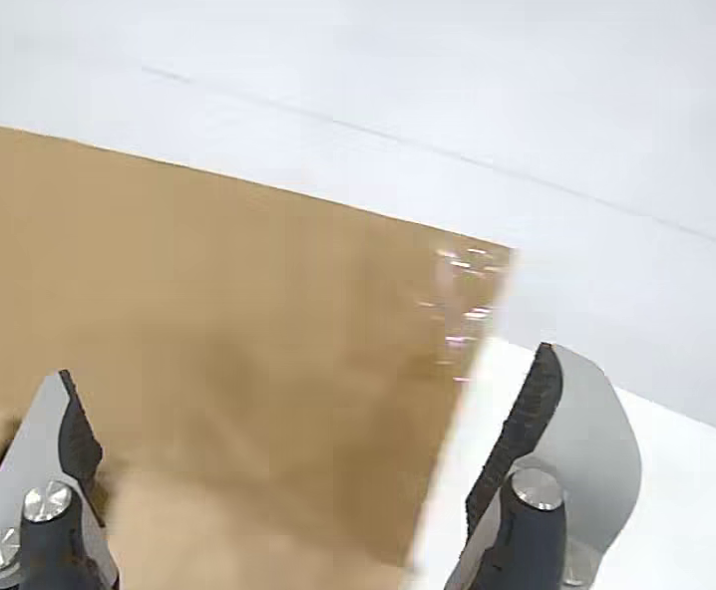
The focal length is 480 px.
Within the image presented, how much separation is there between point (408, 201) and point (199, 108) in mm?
619

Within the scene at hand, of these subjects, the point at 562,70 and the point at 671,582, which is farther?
the point at 562,70

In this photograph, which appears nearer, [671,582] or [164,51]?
[671,582]

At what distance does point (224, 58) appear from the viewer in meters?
1.34

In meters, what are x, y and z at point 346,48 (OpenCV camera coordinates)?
(-0.044, -0.671, 1.342)

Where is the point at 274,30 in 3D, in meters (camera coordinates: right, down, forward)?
(-0.246, -0.747, 1.373)

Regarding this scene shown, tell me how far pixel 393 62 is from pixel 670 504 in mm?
1265

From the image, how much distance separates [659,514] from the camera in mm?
314

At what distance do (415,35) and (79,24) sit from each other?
1007 millimetres

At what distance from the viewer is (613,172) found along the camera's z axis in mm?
1191

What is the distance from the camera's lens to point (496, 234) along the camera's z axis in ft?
3.71

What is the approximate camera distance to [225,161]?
3.974 ft

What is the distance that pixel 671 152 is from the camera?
1212 mm

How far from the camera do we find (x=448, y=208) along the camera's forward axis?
1157 millimetres

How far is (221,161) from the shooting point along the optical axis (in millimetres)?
1211

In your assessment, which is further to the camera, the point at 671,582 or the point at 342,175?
the point at 342,175

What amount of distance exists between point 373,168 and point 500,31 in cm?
55.7

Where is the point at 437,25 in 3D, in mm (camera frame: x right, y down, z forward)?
(206, -737, 1367)

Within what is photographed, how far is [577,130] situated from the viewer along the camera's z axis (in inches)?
48.68

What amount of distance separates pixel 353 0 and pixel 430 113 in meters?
0.45

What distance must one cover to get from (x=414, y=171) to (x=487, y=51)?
1.407 ft
